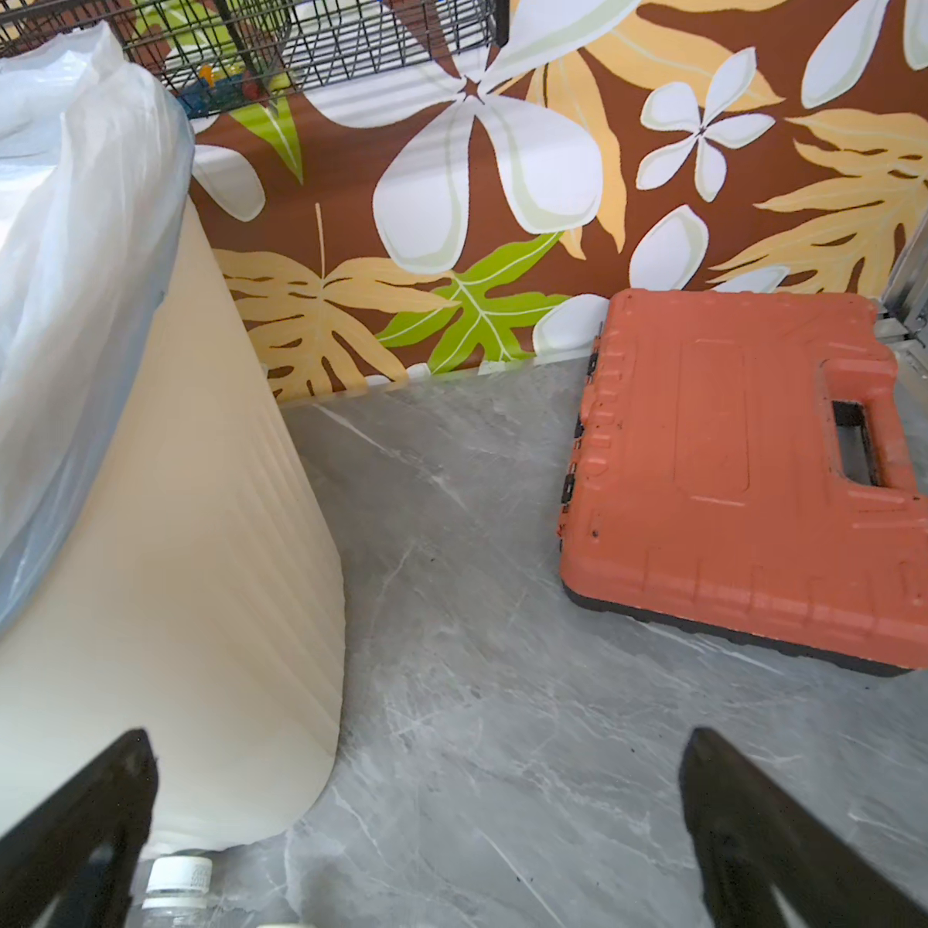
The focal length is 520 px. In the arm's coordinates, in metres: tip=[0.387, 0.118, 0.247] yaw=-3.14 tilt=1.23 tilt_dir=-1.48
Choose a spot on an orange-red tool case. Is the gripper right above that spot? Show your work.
Orange-red tool case: pixel (720, 530)
Spot straight below the gripper: (513, 904)
Offset right in the image ≈ 0.143 m
Offset up in the image ≈ 0.155 m
Image right, in the arm's axes = (cos(yaw), sin(yaw)) = (cos(-3.14), sin(-3.14)) = (-1.000, -0.002)
Image up, in the arm's axes = (-sin(yaw), cos(yaw)) = (0.002, -1.000)
Move = offset right * image right + offset up * image up = 0.143 * (-1.000, -0.002) + 0.155 * (0.002, -1.000) = (-0.143, -0.155) m
New position = tip + move = (0.387, 0.118) + (-0.143, -0.155) = (0.244, -0.037) m
Distance to move = sqrt((-0.143)^2 + (-0.155)^2) = 0.211 m
Lined up (within 0.02 m)? 0.211 >= 0.02, so no
